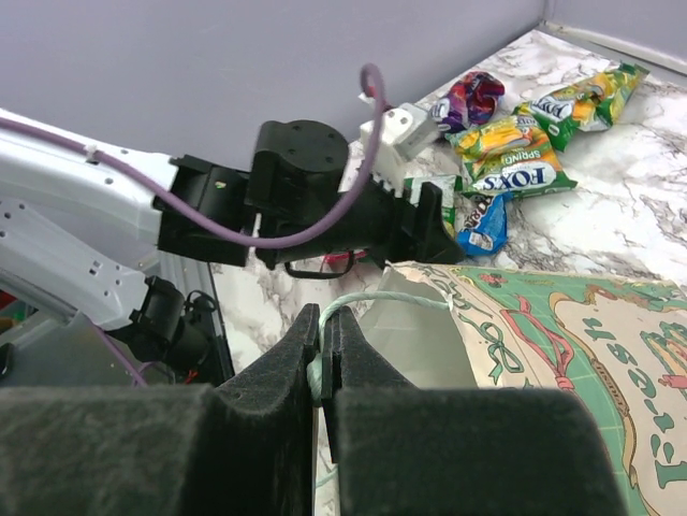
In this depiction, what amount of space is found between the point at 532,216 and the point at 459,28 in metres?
0.407

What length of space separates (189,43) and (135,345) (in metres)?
0.421

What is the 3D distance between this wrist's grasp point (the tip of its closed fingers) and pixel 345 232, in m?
0.222

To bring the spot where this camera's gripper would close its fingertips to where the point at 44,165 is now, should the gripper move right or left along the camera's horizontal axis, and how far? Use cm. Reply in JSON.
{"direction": "left", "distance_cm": 21.3}

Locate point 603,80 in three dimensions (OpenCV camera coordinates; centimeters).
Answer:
(33.8, -23.5, 54.7)

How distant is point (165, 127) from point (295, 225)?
0.441 m

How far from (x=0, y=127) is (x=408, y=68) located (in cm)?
61.5

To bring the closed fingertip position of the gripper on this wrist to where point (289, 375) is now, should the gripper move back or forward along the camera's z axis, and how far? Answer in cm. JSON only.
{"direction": "back", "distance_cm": 6.5}

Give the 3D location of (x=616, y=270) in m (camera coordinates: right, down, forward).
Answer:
(0.286, 0.011, 0.442)

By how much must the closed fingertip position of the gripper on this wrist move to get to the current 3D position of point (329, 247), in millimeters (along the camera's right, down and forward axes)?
(-8, -29, 222)

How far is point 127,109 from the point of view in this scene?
0.622m

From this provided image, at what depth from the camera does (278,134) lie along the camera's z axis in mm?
303

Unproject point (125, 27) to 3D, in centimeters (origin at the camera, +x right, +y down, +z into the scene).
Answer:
(-29.3, -30.9, 55.6)

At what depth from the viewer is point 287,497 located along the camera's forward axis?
0.062 metres

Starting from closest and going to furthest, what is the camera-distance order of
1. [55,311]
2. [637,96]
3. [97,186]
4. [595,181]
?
[97,186] < [55,311] < [595,181] < [637,96]

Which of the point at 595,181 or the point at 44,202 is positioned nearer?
the point at 44,202

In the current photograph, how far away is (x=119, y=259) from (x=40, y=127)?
51.6cm

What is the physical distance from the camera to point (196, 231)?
0.335 metres

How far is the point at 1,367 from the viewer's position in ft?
2.520

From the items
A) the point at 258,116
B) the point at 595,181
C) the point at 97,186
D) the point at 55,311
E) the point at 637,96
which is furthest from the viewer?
the point at 258,116

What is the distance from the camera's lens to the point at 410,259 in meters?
0.400

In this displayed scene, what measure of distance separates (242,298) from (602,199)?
49.9 centimetres

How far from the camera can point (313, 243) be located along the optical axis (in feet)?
1.174

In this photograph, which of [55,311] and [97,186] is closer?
[97,186]

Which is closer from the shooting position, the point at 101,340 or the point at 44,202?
the point at 44,202

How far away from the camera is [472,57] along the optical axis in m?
0.772

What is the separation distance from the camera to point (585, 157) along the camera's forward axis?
21.24 inches
